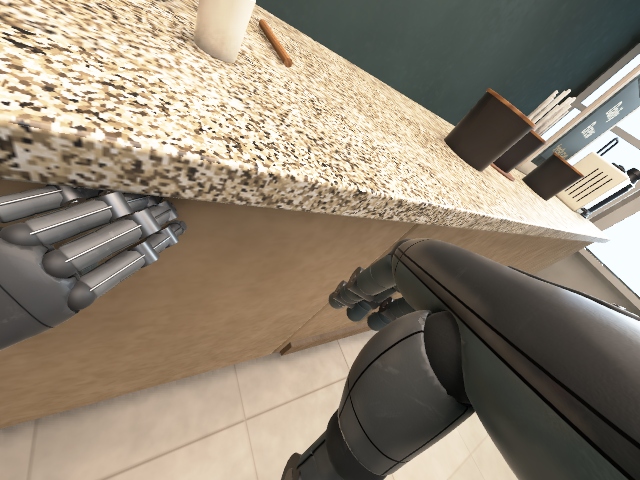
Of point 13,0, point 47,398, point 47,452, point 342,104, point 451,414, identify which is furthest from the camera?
point 47,452

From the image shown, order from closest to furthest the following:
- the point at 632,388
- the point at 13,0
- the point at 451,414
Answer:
the point at 632,388 → the point at 451,414 → the point at 13,0

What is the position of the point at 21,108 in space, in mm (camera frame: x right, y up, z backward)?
(-173, 76, -153)

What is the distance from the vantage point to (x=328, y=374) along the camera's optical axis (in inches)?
44.86

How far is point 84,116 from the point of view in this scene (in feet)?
0.568

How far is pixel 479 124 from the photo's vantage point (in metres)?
0.792

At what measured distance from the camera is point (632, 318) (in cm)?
6.1

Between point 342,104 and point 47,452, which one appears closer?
point 342,104

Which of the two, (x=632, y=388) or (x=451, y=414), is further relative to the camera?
(x=451, y=414)

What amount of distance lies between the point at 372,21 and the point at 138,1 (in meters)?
1.883

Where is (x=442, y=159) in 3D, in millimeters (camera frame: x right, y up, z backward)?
(318, 209, -686)

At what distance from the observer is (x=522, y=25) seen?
2.172 metres

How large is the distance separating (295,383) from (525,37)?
321.8 cm

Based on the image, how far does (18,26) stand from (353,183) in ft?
0.995

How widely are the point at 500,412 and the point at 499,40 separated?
10.184 ft

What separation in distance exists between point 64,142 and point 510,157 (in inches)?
55.01

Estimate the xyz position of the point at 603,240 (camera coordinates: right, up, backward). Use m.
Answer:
(2.115, -0.004, -1.974)

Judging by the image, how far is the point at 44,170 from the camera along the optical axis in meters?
0.173

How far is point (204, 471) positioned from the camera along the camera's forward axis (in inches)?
29.80

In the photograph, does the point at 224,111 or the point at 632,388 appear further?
the point at 224,111

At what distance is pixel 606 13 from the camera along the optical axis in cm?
239.9

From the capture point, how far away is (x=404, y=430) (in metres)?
0.079

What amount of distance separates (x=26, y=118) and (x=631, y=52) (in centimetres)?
479.9
